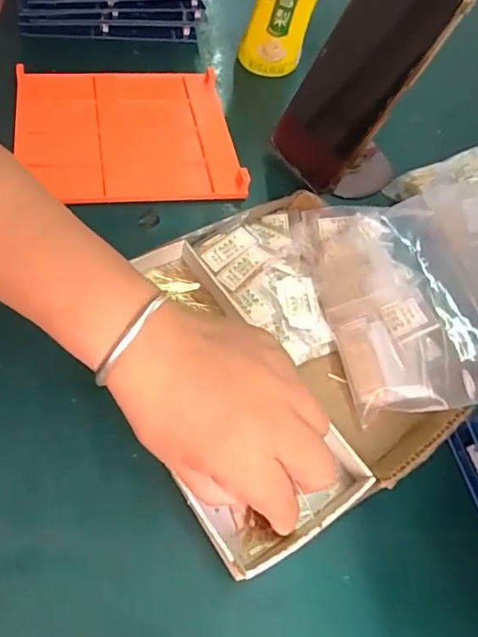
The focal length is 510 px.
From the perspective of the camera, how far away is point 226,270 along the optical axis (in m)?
0.370

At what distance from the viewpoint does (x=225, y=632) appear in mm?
291

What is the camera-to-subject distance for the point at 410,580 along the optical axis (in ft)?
1.048

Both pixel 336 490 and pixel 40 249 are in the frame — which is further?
pixel 336 490

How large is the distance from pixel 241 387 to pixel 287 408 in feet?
0.084

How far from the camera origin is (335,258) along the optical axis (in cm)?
37.9

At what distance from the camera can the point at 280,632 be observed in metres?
0.298

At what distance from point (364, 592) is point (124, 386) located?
0.168 metres

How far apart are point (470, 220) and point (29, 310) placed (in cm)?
32.1

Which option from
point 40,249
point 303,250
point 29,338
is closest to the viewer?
point 40,249

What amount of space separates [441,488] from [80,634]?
0.706 feet

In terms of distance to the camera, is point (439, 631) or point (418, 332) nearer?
point (439, 631)

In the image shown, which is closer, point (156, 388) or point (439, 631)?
point (156, 388)

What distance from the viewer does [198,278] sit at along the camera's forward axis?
14.77 inches

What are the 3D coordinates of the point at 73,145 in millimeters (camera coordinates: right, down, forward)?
(-148, -155, 417)

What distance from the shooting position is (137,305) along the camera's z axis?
25.2cm

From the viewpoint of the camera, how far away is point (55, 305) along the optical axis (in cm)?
25.1

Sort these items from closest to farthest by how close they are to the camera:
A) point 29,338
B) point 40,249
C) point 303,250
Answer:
point 40,249 < point 29,338 < point 303,250

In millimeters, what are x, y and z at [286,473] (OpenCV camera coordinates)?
(17, 69, 264)

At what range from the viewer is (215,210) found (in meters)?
0.425

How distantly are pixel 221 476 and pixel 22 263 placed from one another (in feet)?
0.467

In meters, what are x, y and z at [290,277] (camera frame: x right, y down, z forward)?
(0.032, -0.034, 0.385)

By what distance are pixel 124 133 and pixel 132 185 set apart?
65 millimetres
